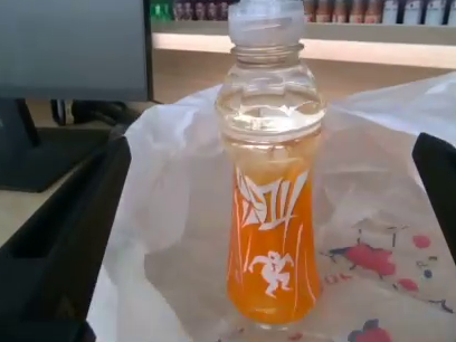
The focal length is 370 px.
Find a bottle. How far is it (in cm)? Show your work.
Pixel: (269, 105)
Edges: (227, 152), (316, 146)
Apparent size = √((316 - 227)² + (152 - 146)²) = 89 px
Real size ≈ 5.1 cm
Depth = focal length × real size / apparent size = 370 × 5.1 / 89 = 21.2 cm
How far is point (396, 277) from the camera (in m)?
0.324
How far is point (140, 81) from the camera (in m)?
0.453
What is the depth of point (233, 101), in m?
0.209
